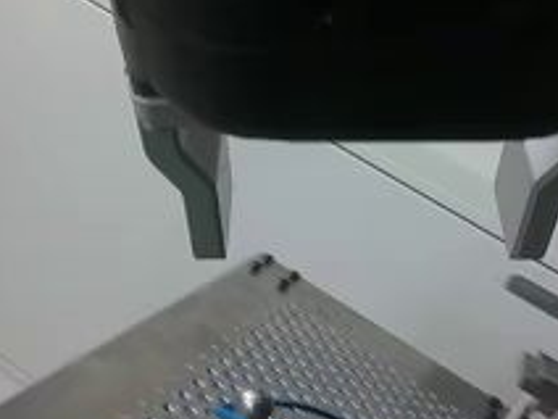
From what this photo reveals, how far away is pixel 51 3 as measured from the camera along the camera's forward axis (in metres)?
1.321

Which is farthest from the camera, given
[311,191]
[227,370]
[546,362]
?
[311,191]

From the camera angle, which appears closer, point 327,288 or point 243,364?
point 243,364

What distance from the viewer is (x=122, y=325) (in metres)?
1.397

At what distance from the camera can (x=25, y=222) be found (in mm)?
1429

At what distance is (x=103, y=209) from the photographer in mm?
1361

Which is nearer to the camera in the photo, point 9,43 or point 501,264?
point 501,264

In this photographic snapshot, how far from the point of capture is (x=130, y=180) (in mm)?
1330

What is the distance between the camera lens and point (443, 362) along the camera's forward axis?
1.180 m

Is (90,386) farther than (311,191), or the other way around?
(311,191)

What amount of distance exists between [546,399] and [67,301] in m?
1.086

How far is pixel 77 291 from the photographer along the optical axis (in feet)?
4.651

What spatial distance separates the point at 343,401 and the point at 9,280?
40.66 inches

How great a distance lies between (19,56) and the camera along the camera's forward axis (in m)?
1.364

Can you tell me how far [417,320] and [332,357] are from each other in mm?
568

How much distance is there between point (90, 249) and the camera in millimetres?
1389

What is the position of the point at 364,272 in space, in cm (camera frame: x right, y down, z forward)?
(12.9, 9.5, 119.6)

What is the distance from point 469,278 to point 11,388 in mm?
861

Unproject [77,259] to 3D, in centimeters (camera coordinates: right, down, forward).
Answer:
(-34.9, 8.7, 140.3)

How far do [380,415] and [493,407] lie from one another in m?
0.148

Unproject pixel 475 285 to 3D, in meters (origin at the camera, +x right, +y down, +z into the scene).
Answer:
(0.282, 0.110, 1.139)

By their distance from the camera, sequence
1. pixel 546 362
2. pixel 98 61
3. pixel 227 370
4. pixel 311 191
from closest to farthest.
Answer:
pixel 546 362 < pixel 227 370 < pixel 311 191 < pixel 98 61

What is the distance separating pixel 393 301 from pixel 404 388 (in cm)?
54.7
